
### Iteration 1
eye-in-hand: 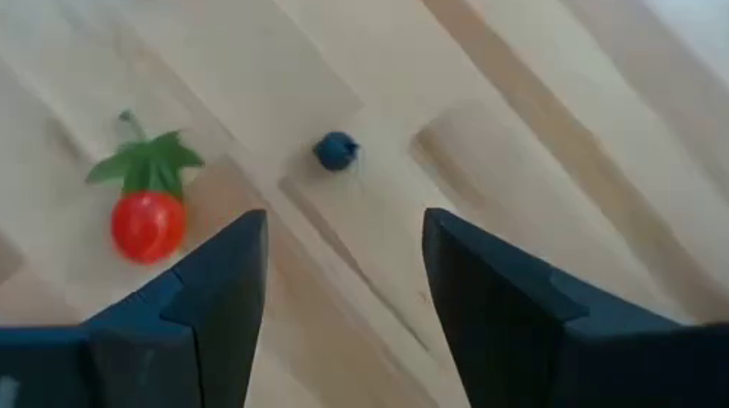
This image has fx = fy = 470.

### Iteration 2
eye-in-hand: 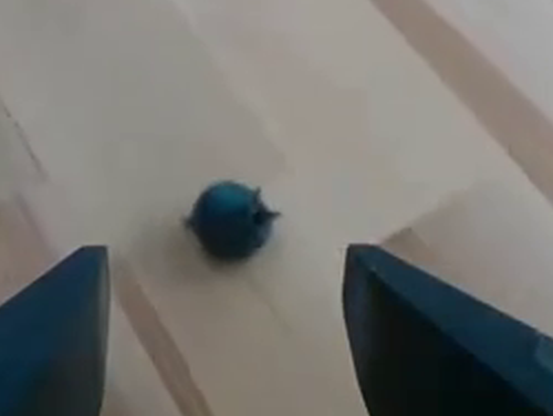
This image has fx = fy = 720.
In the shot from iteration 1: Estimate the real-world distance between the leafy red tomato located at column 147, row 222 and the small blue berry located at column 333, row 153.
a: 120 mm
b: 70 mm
b
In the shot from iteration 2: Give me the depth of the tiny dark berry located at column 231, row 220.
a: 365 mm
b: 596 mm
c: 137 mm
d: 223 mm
c
